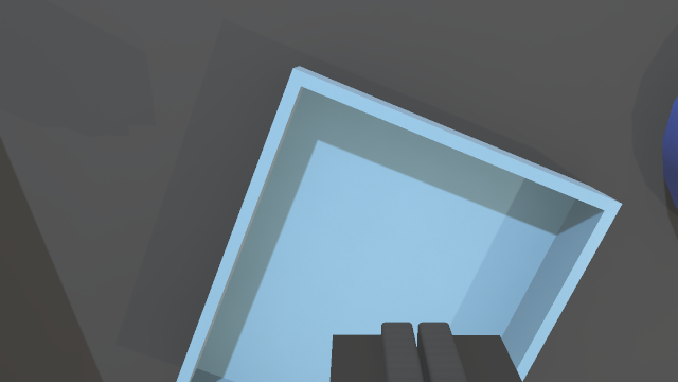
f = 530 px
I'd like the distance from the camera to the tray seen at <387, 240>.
approx. 0.147 metres
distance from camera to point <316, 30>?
approx. 0.136 metres
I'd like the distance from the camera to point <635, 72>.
approx. 0.138 metres
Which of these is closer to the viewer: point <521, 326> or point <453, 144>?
point <453, 144>
